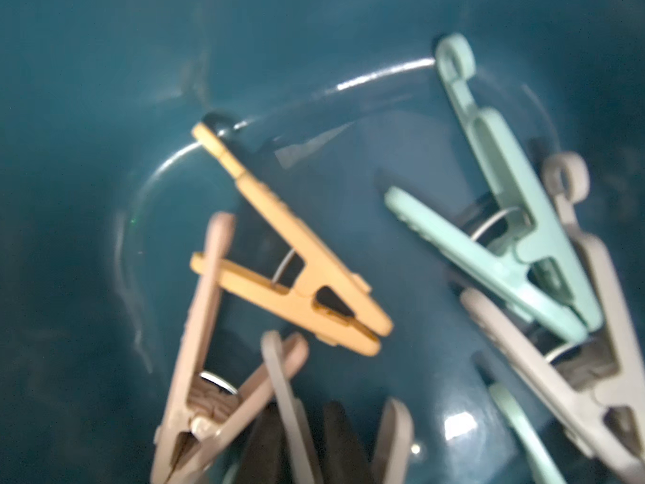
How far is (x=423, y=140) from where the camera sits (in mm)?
92

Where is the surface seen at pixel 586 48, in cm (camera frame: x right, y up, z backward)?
(5.8, 4.0, -7.3)

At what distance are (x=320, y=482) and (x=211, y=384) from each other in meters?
0.04

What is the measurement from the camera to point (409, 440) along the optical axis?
0.288ft

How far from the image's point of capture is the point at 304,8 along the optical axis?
0.07 m

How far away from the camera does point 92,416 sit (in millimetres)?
84

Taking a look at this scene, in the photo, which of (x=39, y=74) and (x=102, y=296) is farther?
(x=102, y=296)

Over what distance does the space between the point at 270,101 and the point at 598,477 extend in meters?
0.13

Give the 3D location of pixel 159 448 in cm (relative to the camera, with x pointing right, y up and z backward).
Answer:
(-4.4, -5.2, -8.3)

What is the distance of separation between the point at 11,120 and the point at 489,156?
11.2 centimetres

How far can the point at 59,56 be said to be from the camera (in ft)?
0.19

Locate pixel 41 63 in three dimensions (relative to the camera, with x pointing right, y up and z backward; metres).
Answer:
(-0.054, 0.032, -0.058)

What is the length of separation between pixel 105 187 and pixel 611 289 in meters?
0.14

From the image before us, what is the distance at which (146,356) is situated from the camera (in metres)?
0.10

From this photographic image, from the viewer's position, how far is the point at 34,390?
7.2 cm

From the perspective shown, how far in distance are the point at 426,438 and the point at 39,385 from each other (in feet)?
0.34

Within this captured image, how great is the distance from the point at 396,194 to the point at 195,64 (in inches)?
2.30

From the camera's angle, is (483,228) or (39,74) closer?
(39,74)

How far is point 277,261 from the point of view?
0.10 meters

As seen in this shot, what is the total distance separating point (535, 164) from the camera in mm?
89

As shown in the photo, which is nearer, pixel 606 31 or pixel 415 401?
pixel 606 31
